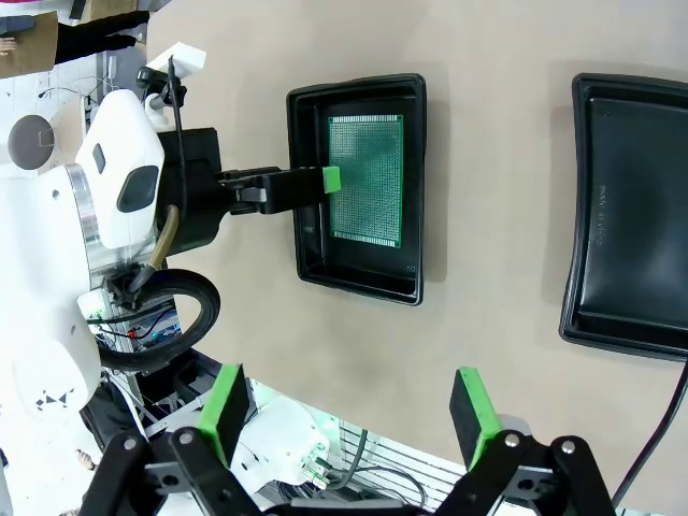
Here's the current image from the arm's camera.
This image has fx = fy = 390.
Camera distance of the board at pixel (364, 177)? Use centimeters. Leave out the unit.
=> 35.0
Along the optical axis, what's the offset from the spot at pixel (592, 392) to the spot at pixel (420, 447)? Use centimeters. Leave out the unit.
=> 13.4
Report the point-to-point distance between the spot at pixel (479, 273) and the board at pixel (364, 177). Use centimeters. Leave out the unit.
=> 13.6
How long would a straight line from the spot at pixel (112, 407) to the spot at pixel (513, 146) be? Use centimeters. Leave out the unit.
=> 176.8
From the camera, how far is the spot at pixel (479, 273)? Use centimeters. Leave out the unit.
=> 31.3
